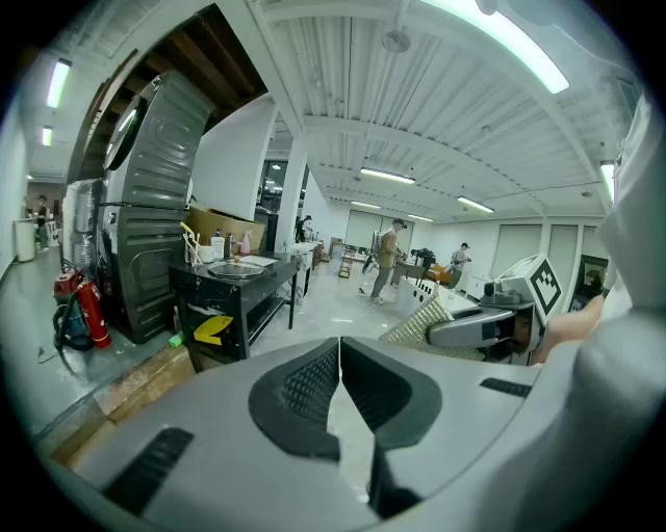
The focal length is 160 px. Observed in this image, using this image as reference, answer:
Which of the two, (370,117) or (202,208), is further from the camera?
(370,117)

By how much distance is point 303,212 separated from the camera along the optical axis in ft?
16.72

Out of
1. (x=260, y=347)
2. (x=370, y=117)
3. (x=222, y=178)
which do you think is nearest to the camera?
(x=260, y=347)

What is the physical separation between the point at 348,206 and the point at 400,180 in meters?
2.22

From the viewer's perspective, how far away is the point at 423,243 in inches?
203.14

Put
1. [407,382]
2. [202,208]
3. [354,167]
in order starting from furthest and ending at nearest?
[354,167], [202,208], [407,382]

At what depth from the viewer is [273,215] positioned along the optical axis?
248.1cm

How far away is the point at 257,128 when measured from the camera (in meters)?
1.46

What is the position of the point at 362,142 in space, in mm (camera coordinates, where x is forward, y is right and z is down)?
(2536, 506, -2277)

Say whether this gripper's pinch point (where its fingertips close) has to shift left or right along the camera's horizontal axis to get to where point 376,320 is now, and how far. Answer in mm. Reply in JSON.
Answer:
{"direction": "right", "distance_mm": 609}

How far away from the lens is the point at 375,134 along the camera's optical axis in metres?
1.98

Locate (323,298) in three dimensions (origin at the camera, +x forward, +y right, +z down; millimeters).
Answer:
(2768, -228, 646)

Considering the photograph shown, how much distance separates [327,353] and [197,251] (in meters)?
1.01

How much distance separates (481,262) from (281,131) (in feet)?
22.05

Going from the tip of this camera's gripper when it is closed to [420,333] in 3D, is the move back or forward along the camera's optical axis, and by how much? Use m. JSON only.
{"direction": "forward", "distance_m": 0.052}

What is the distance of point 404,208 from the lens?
5.00 metres

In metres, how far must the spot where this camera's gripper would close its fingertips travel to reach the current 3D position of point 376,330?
2.16

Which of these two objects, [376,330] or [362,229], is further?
[362,229]

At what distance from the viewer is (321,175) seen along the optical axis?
4460mm

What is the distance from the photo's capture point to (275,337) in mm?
1513

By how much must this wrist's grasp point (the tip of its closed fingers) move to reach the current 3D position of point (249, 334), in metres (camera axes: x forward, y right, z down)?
(0.876, -0.627, 0.458)

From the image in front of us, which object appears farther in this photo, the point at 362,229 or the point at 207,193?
the point at 362,229

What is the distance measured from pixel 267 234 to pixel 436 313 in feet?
9.04

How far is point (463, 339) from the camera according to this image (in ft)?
0.43

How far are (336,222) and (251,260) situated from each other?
4294 mm

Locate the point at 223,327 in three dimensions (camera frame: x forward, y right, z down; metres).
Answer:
(0.910, -0.780, 0.453)

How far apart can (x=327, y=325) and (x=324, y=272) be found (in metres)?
2.62
